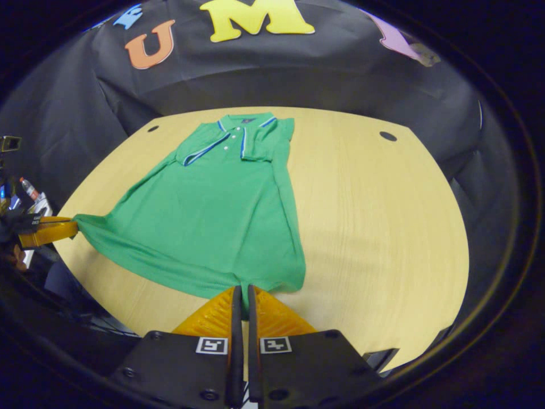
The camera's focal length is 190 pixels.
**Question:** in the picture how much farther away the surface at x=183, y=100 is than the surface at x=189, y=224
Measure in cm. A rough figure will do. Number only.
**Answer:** 32

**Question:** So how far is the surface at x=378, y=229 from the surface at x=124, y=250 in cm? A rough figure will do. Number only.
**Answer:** 41

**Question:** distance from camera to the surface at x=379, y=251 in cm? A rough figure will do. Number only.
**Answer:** 22

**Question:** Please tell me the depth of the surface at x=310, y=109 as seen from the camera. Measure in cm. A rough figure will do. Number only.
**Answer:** 55

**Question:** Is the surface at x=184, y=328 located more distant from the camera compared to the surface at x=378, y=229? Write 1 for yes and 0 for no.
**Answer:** 0

